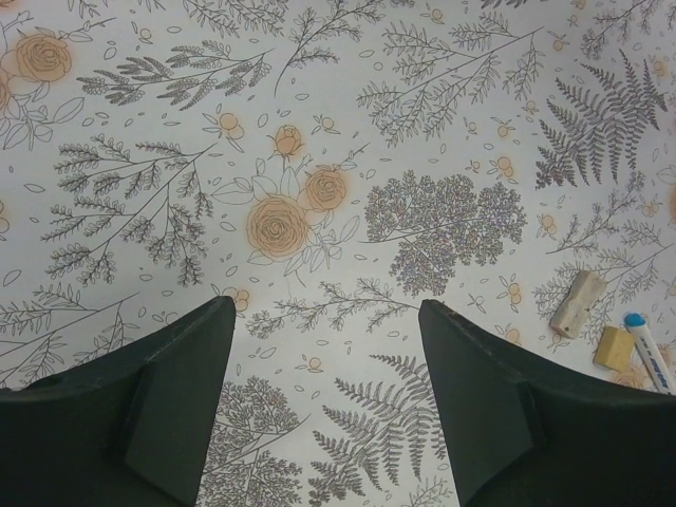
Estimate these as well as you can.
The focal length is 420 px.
(1) How far apart sideways are the gripper tips and the small tan eraser at (616, 345), and in what direction?
(A) left 232 mm (B) right 232 mm
Solution: B
(2) How far is the white marker from where the fingertips are?
(A) 565 mm (B) 321 mm
Solution: B
(3) Looking down the gripper's axis, how far ahead of the tips is the small tan eraser at (616, 345)?
(A) 48 mm (B) 76 mm
Solution: B
